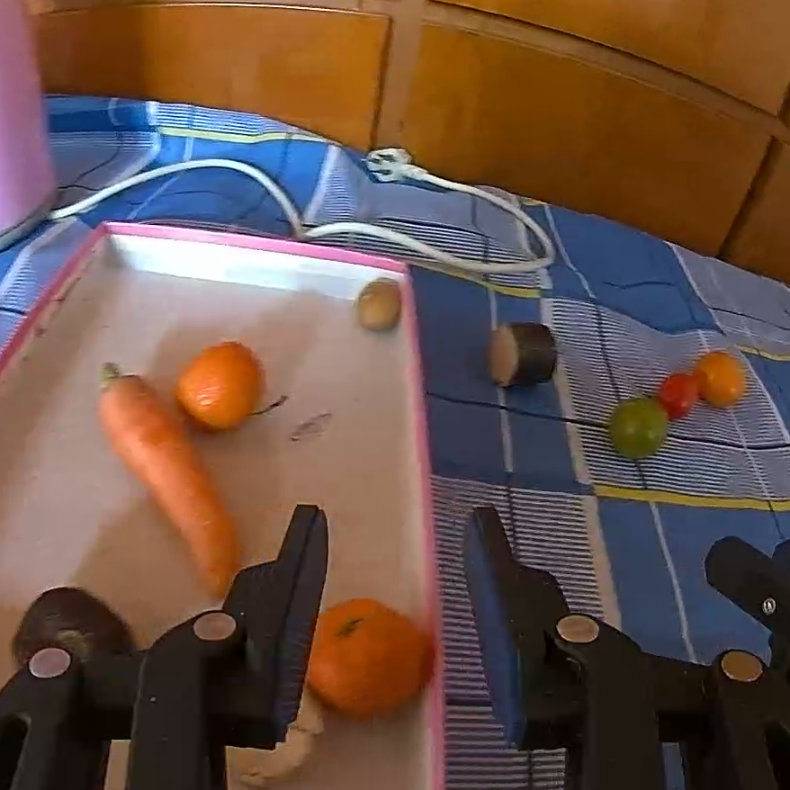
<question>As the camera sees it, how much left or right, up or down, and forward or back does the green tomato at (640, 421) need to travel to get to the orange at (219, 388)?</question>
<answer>left 197 mm, up 19 mm, back 49 mm</answer>
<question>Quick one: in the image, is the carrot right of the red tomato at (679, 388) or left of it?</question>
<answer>left</answer>
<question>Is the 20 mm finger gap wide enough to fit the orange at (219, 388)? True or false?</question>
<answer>false</answer>
